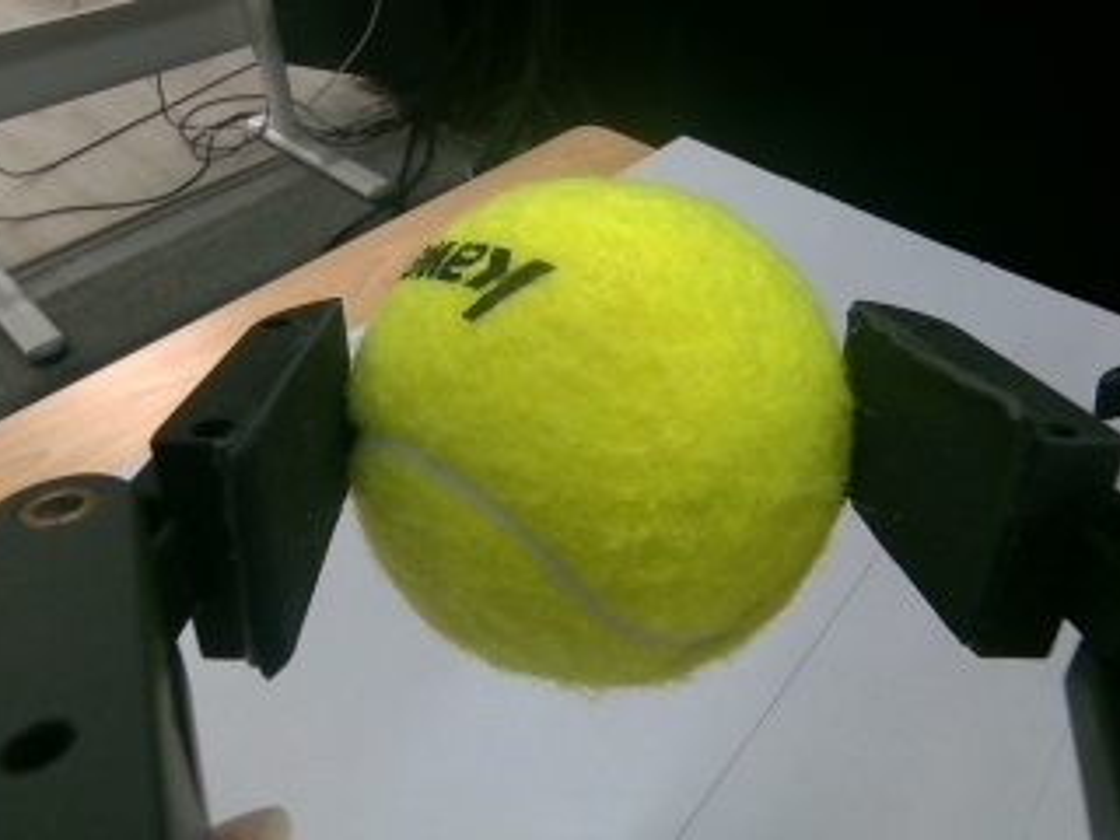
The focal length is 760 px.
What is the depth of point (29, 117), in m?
2.081
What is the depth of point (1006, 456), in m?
0.074
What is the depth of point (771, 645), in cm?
32.1
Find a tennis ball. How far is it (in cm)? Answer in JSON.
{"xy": [600, 393], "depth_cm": 6.7}
